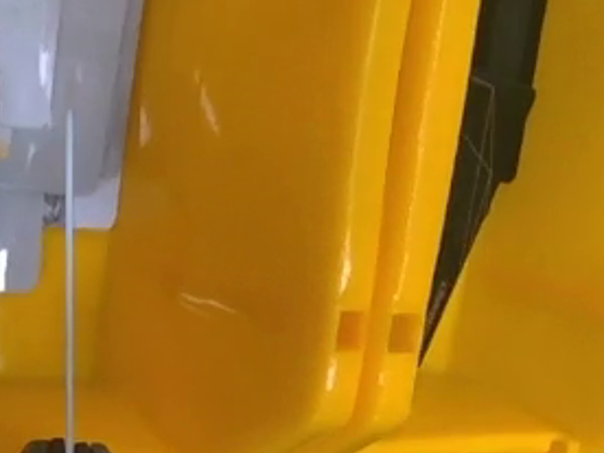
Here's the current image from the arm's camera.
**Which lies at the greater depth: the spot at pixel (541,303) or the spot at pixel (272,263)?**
spot at pixel (541,303)

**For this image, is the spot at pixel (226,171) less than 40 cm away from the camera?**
yes

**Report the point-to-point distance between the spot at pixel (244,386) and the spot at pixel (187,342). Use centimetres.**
2.0

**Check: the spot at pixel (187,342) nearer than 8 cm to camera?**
no

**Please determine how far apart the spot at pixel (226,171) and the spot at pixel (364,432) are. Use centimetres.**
5.5

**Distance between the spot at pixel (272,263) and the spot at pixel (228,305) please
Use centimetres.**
1.5

